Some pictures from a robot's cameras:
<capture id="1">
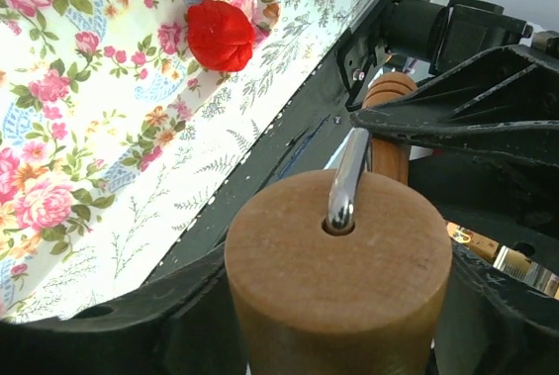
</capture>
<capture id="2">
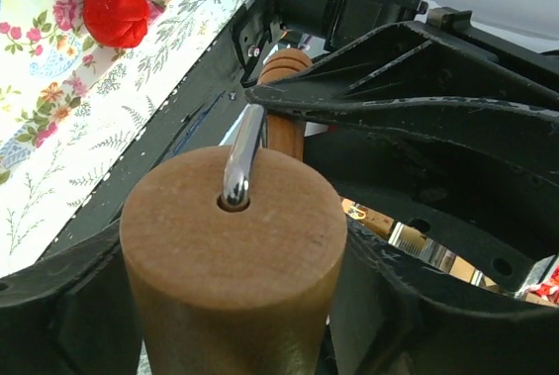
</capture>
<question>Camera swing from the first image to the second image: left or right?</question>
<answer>right</answer>
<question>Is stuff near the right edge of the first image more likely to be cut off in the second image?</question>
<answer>no</answer>
